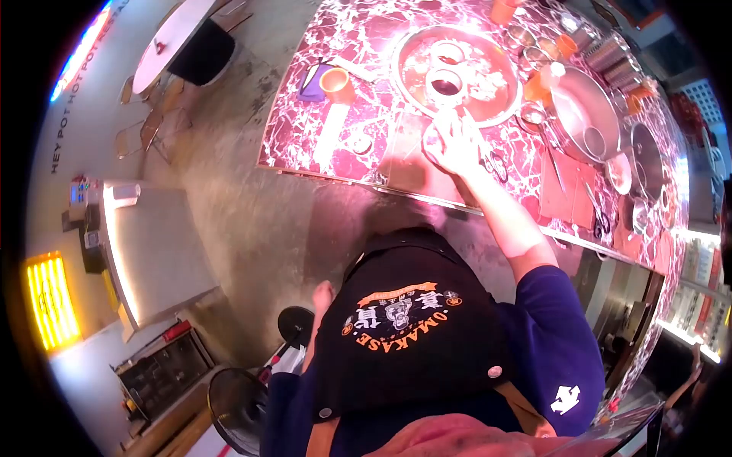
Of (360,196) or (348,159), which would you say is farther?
(360,196)

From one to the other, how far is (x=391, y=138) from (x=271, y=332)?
67.87 inches

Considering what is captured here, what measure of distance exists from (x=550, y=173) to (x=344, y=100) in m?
0.697

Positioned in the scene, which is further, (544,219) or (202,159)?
(202,159)

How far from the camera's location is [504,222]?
0.414m

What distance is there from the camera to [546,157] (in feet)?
1.978

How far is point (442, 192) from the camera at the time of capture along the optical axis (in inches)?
25.28

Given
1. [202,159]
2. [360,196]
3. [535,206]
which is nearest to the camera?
[535,206]

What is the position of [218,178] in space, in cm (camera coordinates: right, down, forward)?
(-139.9, -45.2, 157.4)

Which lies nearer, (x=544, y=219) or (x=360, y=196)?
(x=544, y=219)

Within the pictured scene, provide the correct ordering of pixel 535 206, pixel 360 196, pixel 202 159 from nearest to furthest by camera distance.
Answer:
pixel 535 206 < pixel 360 196 < pixel 202 159

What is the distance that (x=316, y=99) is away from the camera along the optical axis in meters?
0.644

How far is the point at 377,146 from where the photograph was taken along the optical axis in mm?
645

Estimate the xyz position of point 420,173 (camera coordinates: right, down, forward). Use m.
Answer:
(0.100, -0.167, 0.643)

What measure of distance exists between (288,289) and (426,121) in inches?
57.42

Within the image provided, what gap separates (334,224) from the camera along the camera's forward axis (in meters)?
1.481

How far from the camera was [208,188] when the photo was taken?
5.230 feet

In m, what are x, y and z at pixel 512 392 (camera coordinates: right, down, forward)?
(0.119, 0.148, 0.154)

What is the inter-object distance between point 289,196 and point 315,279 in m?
0.597

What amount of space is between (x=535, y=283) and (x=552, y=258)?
6.9 cm

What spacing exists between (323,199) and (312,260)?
419 mm

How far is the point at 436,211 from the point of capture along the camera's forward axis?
1415 millimetres

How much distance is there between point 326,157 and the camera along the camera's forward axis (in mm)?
663
